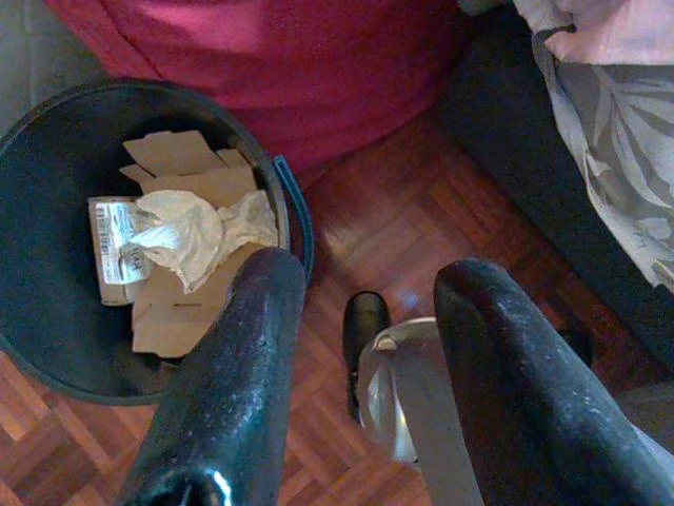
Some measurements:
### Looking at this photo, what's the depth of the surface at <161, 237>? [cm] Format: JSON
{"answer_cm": 48.3}

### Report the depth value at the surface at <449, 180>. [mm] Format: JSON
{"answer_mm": 658}

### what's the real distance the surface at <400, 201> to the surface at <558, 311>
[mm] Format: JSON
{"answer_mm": 296}

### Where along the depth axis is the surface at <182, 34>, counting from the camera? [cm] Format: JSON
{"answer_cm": 30.8}

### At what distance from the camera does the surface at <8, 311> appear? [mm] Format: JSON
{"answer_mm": 405}

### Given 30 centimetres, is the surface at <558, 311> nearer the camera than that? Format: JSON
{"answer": false}

